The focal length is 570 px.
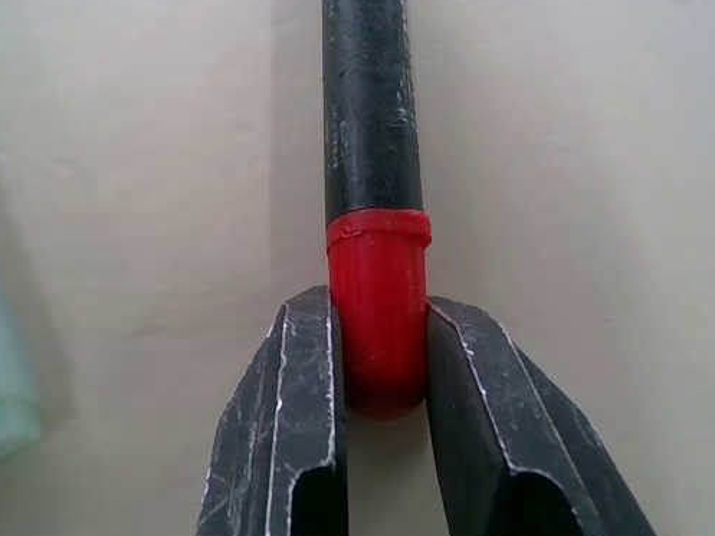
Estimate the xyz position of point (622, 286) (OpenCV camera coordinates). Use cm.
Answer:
(5.3, 0.4, 11.7)

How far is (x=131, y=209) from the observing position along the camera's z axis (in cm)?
10.4

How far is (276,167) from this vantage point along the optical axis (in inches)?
4.47

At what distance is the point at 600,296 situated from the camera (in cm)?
11.5

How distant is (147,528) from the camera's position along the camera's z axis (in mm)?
86

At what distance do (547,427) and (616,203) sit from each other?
75 mm

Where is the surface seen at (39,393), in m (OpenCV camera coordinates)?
(-0.051, 0.020, 0.089)

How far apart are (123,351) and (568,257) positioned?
8.7 cm

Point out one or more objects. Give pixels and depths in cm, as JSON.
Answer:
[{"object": "red marker", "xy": [366, 102], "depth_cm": 9.6}]

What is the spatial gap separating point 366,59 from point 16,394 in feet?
0.255

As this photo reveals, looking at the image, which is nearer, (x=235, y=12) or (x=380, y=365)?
(x=380, y=365)

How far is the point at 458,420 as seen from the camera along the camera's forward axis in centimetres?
7.3

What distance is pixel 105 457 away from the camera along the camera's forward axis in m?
0.088

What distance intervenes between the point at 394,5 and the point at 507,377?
72 mm

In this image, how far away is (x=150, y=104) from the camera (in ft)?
0.370

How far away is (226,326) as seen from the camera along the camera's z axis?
0.330 ft
